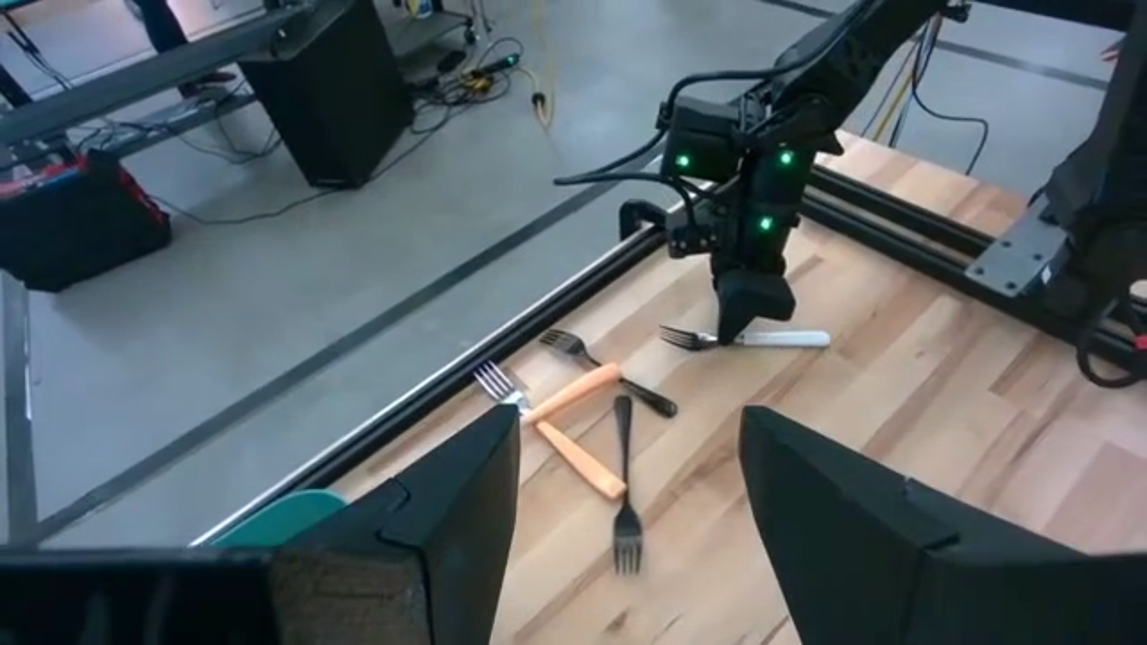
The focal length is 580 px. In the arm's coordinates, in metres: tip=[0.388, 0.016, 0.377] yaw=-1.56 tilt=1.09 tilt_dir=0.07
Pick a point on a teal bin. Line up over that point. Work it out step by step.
Teal bin: at (296, 511)
Spot straight below the gripper: below the picture
Offset right in the picture: about -0.249 m
Offset up in the picture: about 0.125 m
Picture right, in the arm's axes = (cos(yaw), sin(yaw)) = (cos(-1.56), sin(-1.56)) = (0.011, -1.000)
Picture up, in the arm's axes = (-sin(yaw), cos(yaw)) = (1.000, 0.011)
Move = offset right * picture right + offset up * picture up = -0.249 * (0.011, -1.000) + 0.125 * (1.000, 0.011) = (0.122, 0.250) m
Goal = tip + move = (0.388, 0.016) + (0.122, 0.250) = (0.510, 0.266) m
Distance to move = sqrt(0.122^2 + 0.250^2) = 0.278 m
Lined up before the move (within 0.02 m)? 0.278 >= 0.02, so no
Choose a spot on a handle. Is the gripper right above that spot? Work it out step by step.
Handle: at (595, 473)
Spot straight below the gripper: below the picture
Offset right in the picture: about -0.035 m
Offset up in the picture: about 0.192 m
Picture right, in the arm's axes = (cos(yaw), sin(yaw)) = (cos(-1.56), sin(-1.56)) = (0.011, -1.000)
Picture up, in the arm's axes = (-sin(yaw), cos(yaw)) = (1.000, 0.011)
Move = offset right * picture right + offset up * picture up = -0.035 * (0.011, -1.000) + 0.192 * (1.000, 0.011) = (0.192, 0.037) m
Goal = tip + move = (0.388, 0.016) + (0.192, 0.037) = (0.580, 0.053) m
Distance to move = sqrt(0.192^2 + 0.037^2) = 0.196 m
Lined up (within 0.02 m)? 0.196 >= 0.02, so no
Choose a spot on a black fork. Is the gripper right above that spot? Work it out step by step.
Black fork: at (628, 522)
Spot straight below the gripper: below the picture
Offset right in the picture: about -0.009 m
Offset up in the picture: about 0.149 m
Picture right, in the arm's axes = (cos(yaw), sin(yaw)) = (cos(-1.56), sin(-1.56)) = (0.011, -1.000)
Picture up, in the arm's axes = (-sin(yaw), cos(yaw)) = (1.000, 0.011)
Move = offset right * picture right + offset up * picture up = -0.009 * (0.011, -1.000) + 0.149 * (1.000, 0.011) = (0.149, 0.011) m
Goal = tip + move = (0.388, 0.016) + (0.149, 0.011) = (0.537, 0.027) m
Distance to move = sqrt(0.149^2 + 0.011^2) = 0.149 m
Lined up (within 0.02 m)? 0.149 >= 0.02, so no
